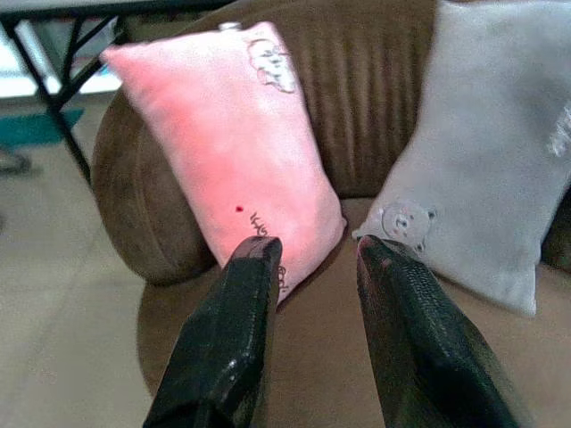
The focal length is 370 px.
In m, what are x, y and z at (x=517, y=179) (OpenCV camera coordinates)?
(0.299, -0.047, 0.473)

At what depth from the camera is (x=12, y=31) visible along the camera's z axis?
76.1 cm

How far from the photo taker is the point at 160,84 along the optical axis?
0.428 meters

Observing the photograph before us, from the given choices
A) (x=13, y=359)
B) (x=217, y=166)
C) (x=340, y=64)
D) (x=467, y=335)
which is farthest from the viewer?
(x=13, y=359)

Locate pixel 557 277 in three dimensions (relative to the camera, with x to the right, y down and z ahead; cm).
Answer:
(43.8, 10.2, 59.1)

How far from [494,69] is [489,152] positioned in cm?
11.2

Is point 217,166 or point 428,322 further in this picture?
point 217,166

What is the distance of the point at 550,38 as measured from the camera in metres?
0.459

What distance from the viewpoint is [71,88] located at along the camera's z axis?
3.115 ft

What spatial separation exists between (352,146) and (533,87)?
0.290 m

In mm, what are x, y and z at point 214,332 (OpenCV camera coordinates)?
(-13, 20, 61)

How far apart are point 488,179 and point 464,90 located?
0.129 metres

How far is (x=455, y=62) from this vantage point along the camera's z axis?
51.4cm

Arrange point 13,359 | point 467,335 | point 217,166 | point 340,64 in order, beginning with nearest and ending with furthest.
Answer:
point 467,335
point 217,166
point 340,64
point 13,359

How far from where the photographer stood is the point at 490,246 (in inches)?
19.64

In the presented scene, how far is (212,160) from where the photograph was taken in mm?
459

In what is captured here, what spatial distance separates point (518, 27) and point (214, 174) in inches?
17.59

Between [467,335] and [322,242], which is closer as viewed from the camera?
[467,335]

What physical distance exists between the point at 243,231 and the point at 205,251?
133mm

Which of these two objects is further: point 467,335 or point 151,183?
point 151,183

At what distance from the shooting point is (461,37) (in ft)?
1.689

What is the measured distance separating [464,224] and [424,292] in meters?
0.487

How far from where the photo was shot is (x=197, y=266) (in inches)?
23.50
